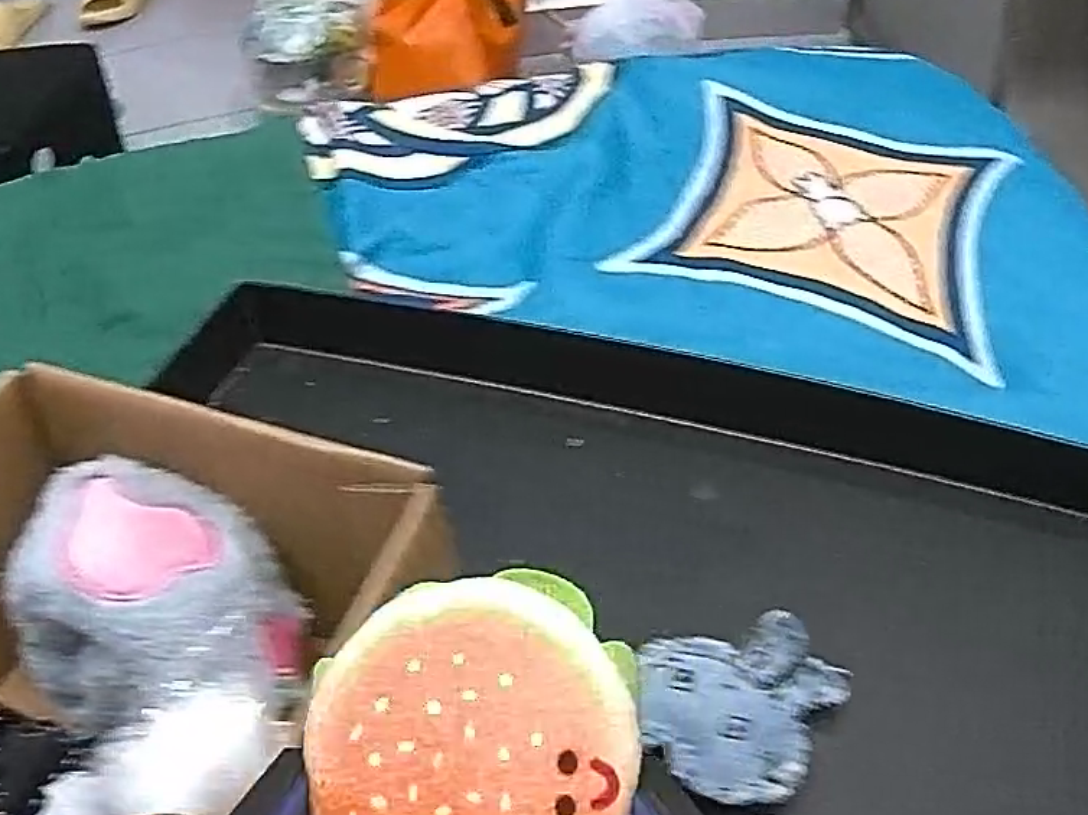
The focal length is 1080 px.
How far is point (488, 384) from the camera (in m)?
0.443
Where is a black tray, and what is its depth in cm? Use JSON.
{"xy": [1005, 590], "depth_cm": 35.4}
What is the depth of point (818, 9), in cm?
152.7
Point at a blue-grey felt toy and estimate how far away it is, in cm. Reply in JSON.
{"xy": [725, 714], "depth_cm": 31.3}
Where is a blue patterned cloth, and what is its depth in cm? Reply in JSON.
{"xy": [844, 219], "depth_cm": 49.8}
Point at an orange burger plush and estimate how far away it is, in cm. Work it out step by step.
Pixel: (476, 727)
Edge pixels: (310, 784), (634, 784)
Apparent size = 634 - 310 = 324 px
Actual size ~ 3.6 cm
Depth = focal length * actual size / apparent size = 1080 * 3.6 / 324 = 12.0 cm
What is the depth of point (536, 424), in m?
0.427
